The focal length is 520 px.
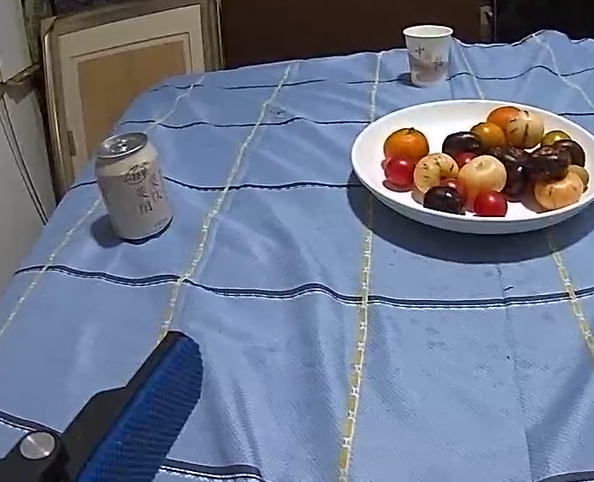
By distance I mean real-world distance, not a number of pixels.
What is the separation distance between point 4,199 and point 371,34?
4.252 ft

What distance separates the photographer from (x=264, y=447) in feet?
0.943

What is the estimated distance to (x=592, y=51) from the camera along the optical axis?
2.560 ft

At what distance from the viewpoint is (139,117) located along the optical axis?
747mm

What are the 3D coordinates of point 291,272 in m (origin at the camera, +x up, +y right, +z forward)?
(-0.025, -0.005, 0.420)

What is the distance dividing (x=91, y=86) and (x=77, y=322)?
1.398 meters

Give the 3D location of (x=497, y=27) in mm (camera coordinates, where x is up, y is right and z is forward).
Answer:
(662, 602, 1404)

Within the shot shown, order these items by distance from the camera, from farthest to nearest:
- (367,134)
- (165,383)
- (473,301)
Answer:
1. (367,134)
2. (473,301)
3. (165,383)

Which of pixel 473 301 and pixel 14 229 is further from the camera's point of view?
pixel 14 229

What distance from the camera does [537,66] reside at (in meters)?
0.724

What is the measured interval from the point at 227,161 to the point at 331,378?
1.136 feet

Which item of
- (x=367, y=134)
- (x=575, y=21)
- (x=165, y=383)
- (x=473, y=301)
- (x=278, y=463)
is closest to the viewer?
(x=165, y=383)

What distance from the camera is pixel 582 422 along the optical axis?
9.96 inches

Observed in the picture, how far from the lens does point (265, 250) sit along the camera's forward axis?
450 millimetres

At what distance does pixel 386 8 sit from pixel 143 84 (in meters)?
0.806

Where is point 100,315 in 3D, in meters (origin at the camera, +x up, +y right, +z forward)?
(-0.063, -0.166, 0.407)

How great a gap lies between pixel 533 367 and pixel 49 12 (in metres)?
1.933

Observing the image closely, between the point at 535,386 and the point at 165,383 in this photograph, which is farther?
the point at 535,386

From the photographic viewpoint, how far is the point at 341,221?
472 mm

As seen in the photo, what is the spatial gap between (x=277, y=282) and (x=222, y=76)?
58.4 centimetres

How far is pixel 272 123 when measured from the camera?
68.1cm

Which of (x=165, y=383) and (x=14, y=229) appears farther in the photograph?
(x=14, y=229)

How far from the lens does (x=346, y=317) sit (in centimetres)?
37.1
